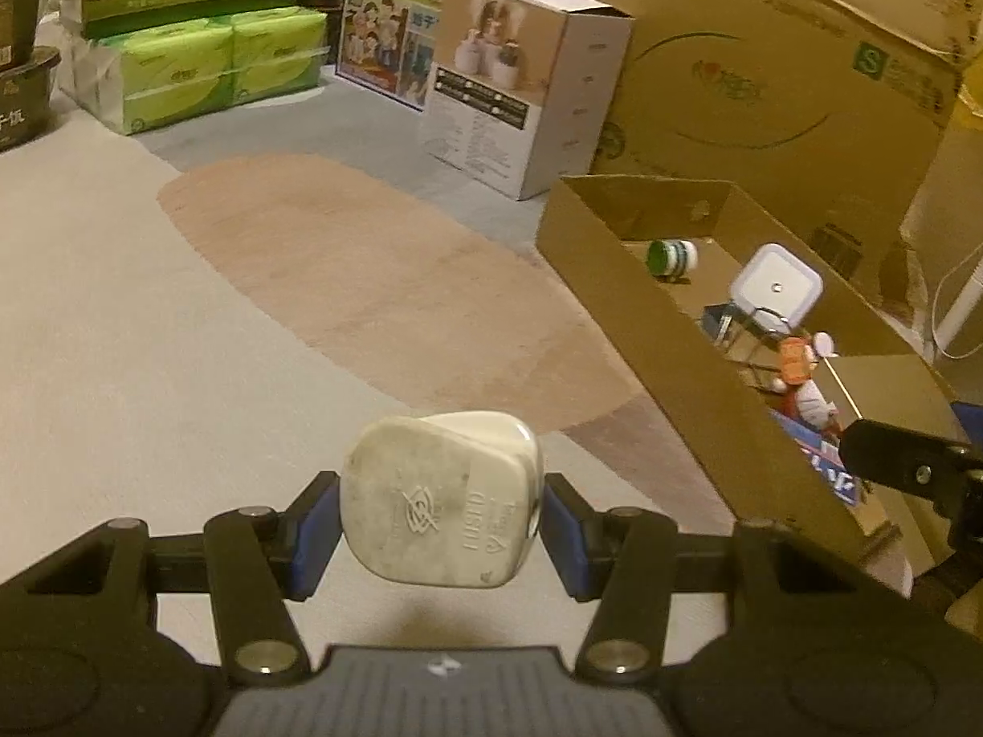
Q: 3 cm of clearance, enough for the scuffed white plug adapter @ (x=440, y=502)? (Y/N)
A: N
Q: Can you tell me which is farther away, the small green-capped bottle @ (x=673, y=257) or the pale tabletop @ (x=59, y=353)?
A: The small green-capped bottle
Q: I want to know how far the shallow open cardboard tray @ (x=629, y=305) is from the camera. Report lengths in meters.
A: 0.376 m
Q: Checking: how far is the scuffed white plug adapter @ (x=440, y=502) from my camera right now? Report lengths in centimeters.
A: 13.3 cm
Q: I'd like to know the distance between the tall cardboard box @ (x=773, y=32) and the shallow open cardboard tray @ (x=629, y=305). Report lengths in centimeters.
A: 30.6 cm
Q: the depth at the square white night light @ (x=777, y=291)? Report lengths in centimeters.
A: 42.7 cm
